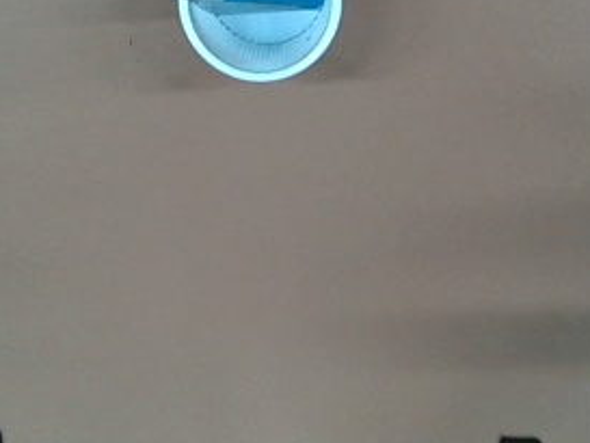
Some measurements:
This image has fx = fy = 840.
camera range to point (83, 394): 0.659 meters
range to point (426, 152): 0.585 meters
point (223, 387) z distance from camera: 0.655 meters
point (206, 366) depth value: 0.649 meters
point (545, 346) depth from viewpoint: 0.640 meters
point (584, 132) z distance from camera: 0.579 meters
